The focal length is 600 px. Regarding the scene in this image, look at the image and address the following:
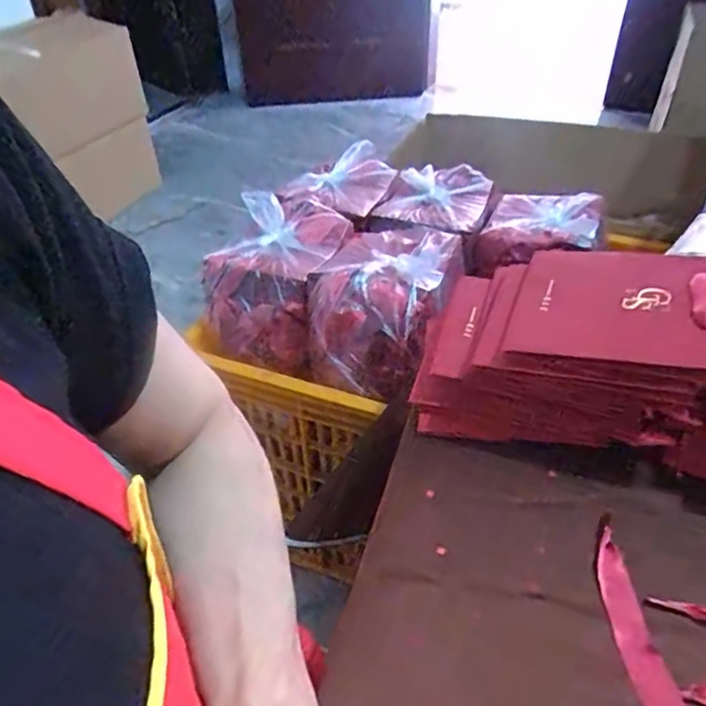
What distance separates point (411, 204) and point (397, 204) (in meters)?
0.02

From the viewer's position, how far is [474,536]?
0.39m

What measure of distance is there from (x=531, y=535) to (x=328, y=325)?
1.081 ft

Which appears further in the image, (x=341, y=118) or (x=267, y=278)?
(x=341, y=118)

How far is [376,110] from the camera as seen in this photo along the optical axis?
250.7cm

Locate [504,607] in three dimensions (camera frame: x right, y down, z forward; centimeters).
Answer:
(9.1, 15.3, 35.9)

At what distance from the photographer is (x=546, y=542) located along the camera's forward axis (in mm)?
387

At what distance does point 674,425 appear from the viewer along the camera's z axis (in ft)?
1.30

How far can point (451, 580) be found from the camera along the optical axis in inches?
14.58

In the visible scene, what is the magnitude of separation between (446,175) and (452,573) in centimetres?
64.2

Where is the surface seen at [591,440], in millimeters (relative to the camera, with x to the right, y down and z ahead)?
(172, 63, 431)

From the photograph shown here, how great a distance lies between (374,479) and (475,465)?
0.30m

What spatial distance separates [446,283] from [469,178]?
0.28 metres

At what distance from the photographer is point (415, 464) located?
43.4 cm

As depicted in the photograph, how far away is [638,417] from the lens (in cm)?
40.2

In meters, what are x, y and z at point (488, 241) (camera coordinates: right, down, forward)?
(0.176, -0.144, 0.773)

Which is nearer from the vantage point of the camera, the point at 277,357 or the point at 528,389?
the point at 528,389

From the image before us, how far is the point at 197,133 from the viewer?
8.033 feet

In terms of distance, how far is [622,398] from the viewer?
1.292 ft

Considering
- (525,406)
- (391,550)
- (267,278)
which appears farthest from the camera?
(267,278)

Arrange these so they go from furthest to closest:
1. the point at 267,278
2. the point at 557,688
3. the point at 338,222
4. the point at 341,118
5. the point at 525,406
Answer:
1. the point at 341,118
2. the point at 338,222
3. the point at 267,278
4. the point at 525,406
5. the point at 557,688

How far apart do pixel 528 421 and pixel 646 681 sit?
0.18 meters

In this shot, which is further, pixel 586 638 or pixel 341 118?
pixel 341 118
